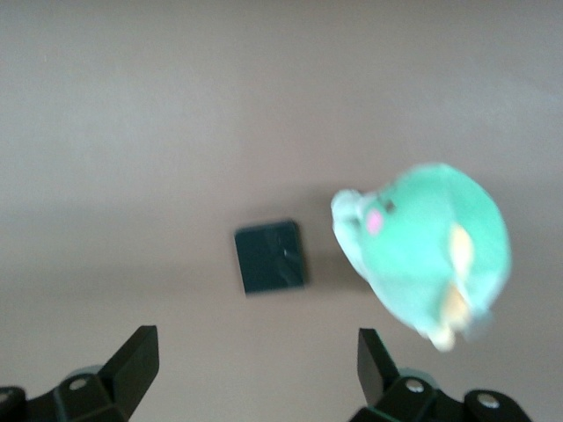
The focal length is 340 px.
I'd like to know the width of the phone. (in cm)
Answer:
approximately 8 cm
Which one is closer up, the phone or the plush toy?
Answer:
the plush toy
